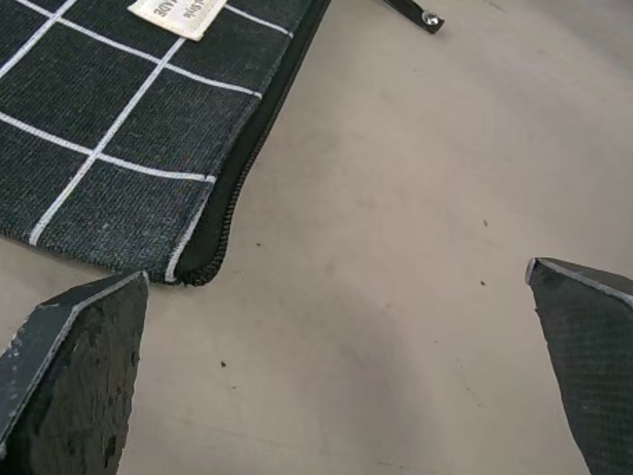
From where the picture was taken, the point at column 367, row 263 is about 0.148 m away.
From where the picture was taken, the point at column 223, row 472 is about 0.107 m away.
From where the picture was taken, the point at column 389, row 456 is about 0.121 m away.
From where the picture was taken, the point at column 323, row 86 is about 0.182 m away.
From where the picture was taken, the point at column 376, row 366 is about 0.132 m away.
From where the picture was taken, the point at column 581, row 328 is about 0.083 m away.
